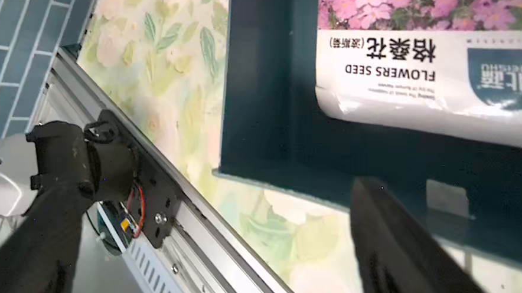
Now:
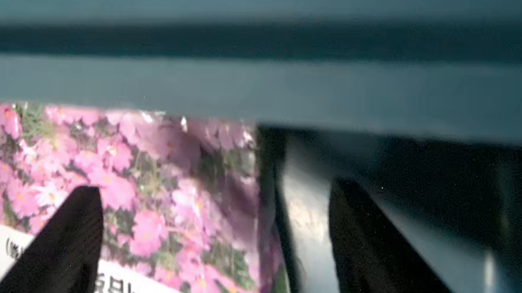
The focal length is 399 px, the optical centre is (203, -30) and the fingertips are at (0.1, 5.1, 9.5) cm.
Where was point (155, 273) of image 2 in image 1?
[453, 24]
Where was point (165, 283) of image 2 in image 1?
[461, 29]
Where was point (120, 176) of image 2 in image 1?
out of view
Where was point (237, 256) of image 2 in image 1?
out of view
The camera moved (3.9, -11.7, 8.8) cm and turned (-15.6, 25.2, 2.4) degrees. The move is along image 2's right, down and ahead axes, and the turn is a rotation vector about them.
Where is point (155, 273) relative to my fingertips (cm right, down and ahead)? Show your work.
In image 1: (453, 24)
Lens distortion: small
Without the rotation = (453, 24) rotated by (15.6, -25.2, -2.4) degrees = (250, -93)
Disparity in y = -93 - 273 = -366 px
Pixels from centre = -93 - (-30) = -63 px
Depth = (focal length * move down - pixels from centre * move ahead) / disparity = (399 * (-11.7) - (-63) * 8.8) / (-366) = (-4668.3 - (-554.4)) / (-366) = -4113.9 / (-366) = 11.2 cm
Right of the camera ~ -1.4 cm
Down from the camera ~ 7.9 cm
From the fingertips = (right, down, depth) - fingertips = (-1.4, 7.9, 11.2) - (0.1, 5.1, 9.5) = (-1.5, 2.8, 1.7) cm
Between the fingers? no
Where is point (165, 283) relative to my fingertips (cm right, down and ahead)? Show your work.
In image 1: (461, 29)
Lens distortion: small
Without the rotation = (461, 29) rotated by (15.6, -25.2, -2.4) degrees = (256, -88)
Disparity in y = -88 - 283 = -371 px
Pixels from centre = -88 - (-30) = -58 px
Depth = (focal length * move down - pixels from centre * move ahead) / disparity = (399 * (-11.7) - (-58) * 8.8) / (-371) = (-4668.3 - (-510.4)) / (-371) = -4157.9 / (-371) = 11.2 cm
Right of the camera ~ -1.1 cm
Down from the camera ~ 8.2 cm
From the fingertips = (right, down, depth) - fingertips = (-1.1, 8.2, 11.2) - (0.1, 5.1, 9.5) = (-1.2, 3.1, 1.7) cm
Between the fingers? no
